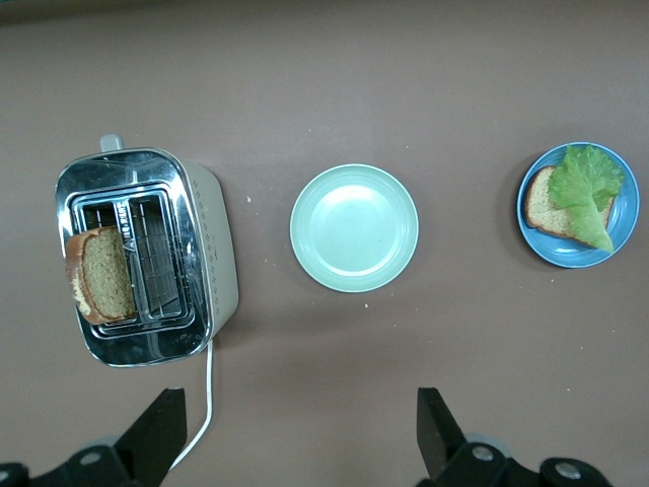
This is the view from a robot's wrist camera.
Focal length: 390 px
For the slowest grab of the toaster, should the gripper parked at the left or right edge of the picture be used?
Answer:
right
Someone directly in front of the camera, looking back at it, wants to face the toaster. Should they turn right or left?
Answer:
right
